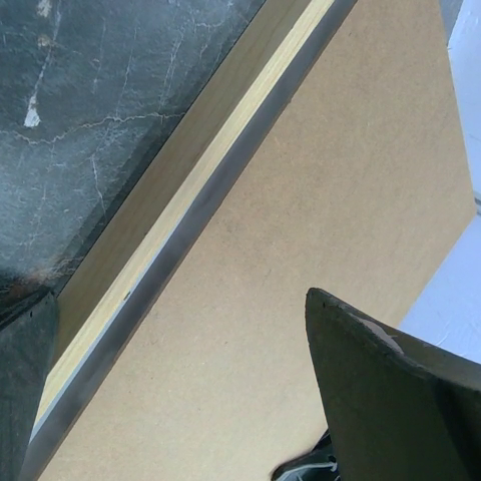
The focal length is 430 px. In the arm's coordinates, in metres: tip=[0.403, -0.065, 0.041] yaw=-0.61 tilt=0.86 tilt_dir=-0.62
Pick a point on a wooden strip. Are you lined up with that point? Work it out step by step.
Wooden strip: pixel (136, 232)
Spot straight below the gripper: (138, 267)
Error right in the image: about 0.004 m
Error up in the image: about 0.013 m
Image right, in the arm's axes = (cos(yaw), sin(yaw)) = (cos(-0.61), sin(-0.61)) = (0.820, -0.573)
Image up, in the arm's axes = (-sin(yaw), cos(yaw)) = (0.573, 0.820)
Move = error right * image right + error up * image up = 0.004 * (0.820, -0.573) + 0.013 * (0.573, 0.820) = (0.011, 0.008) m
New position = tip + move = (0.403, -0.065) + (0.011, 0.008) = (0.414, -0.057) m
Distance to move = sqrt(0.011^2 + 0.008^2) = 0.014 m
Lined up (within 0.02 m)? 0.014 < 0.02, so yes
